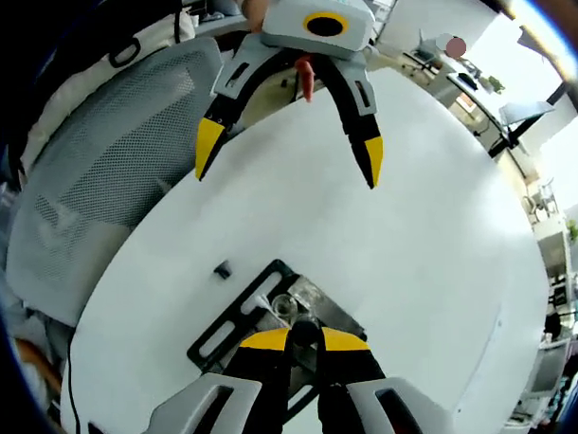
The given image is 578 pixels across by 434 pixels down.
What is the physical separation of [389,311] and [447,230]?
0.17 metres

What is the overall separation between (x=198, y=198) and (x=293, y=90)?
1605 millimetres

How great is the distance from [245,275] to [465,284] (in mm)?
339

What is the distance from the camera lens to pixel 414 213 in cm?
25.4

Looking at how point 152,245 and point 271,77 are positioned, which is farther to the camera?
point 271,77

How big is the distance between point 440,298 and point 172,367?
14.21 inches

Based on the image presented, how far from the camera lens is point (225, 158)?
0.828 ft

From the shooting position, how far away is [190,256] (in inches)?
8.01

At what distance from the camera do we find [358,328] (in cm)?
15.3

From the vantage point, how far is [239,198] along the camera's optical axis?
0.766 ft

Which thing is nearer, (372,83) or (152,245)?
(152,245)

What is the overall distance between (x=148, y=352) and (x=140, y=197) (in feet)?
0.69

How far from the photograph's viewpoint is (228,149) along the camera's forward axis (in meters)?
0.26

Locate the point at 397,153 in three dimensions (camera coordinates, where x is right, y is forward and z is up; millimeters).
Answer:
(180, 293, 110)

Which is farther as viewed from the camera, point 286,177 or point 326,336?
point 286,177

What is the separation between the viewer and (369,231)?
23.5cm

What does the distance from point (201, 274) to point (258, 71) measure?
20.2 cm

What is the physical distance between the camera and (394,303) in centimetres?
20.4

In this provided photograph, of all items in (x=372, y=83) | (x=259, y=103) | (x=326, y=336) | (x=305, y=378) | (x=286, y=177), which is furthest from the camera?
(x=259, y=103)

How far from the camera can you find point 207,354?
164 mm

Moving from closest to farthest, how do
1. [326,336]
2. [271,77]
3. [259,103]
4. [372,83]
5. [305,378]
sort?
1. [326,336]
2. [305,378]
3. [372,83]
4. [259,103]
5. [271,77]

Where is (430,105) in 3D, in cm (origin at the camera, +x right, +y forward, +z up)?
(39.0, 40.1, 32.9)

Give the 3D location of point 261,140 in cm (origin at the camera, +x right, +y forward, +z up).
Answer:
(-3.9, 26.9, 10.8)
